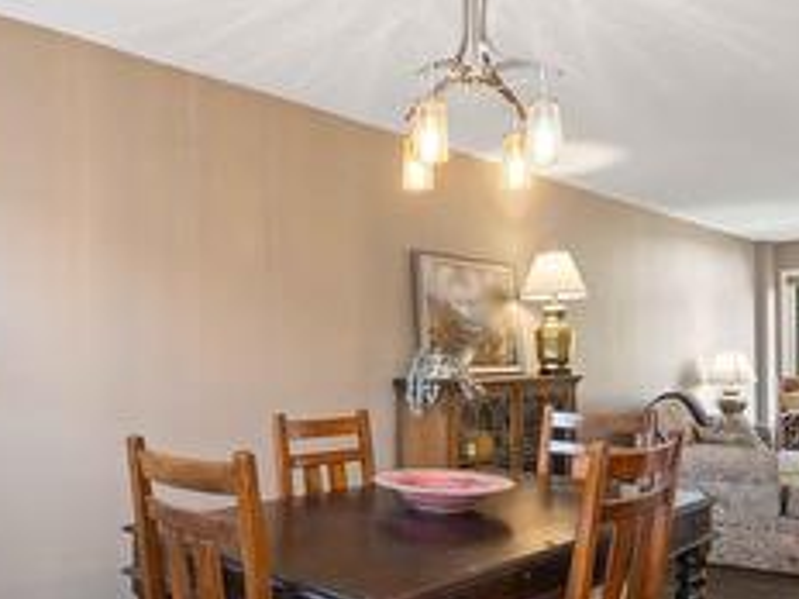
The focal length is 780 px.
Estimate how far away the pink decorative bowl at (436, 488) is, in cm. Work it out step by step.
Opposite edges: (376, 485), (515, 485)
Physical size ≈ 39.6 cm
Size in pixels = 515 - 376 = 139 px
Distance from the camera = focal length * physical size / size in pixels = 780 * 39.6 / 139 = 222.2 cm
